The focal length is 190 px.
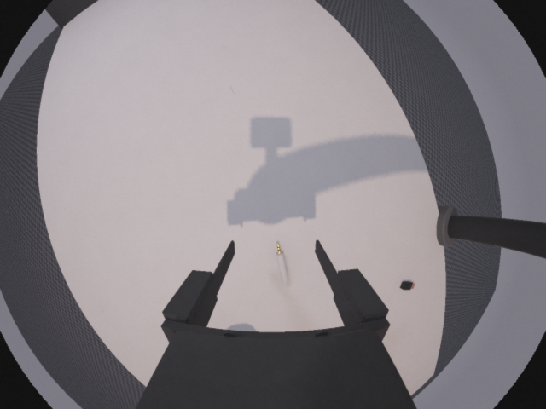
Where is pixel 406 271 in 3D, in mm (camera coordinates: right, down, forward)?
(244, 122, 266)

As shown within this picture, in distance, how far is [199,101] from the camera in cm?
21.0

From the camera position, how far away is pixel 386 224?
255mm

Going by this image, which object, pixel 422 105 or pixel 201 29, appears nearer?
pixel 201 29

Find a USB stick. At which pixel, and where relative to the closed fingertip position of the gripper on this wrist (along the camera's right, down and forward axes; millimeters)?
[407,285], offset (244, 111, 95)

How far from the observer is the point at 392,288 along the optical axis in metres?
0.26

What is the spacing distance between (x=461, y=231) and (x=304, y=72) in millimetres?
408

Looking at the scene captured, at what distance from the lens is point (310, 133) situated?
0.23 m

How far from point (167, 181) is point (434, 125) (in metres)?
2.11

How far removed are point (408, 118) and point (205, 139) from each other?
5.377 ft

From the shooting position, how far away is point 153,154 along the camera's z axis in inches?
7.89

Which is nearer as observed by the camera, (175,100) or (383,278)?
(175,100)

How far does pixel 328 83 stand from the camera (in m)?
0.24

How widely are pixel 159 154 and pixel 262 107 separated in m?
0.15

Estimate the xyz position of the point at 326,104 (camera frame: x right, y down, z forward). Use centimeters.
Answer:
(7.8, -14.7, 23.9)

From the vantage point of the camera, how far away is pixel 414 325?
0.915 ft

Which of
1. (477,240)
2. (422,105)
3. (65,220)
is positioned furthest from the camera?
(422,105)

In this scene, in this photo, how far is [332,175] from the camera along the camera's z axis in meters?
0.24
